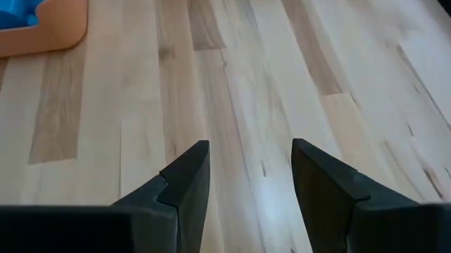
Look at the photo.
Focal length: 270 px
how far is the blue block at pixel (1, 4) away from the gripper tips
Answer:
12.5 inches.
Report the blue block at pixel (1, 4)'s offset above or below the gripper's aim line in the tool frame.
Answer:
Up 2.3 inches.
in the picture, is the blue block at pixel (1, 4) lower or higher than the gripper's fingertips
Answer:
Higher.
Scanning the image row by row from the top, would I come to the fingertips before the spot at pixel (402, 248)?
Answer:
Yes.
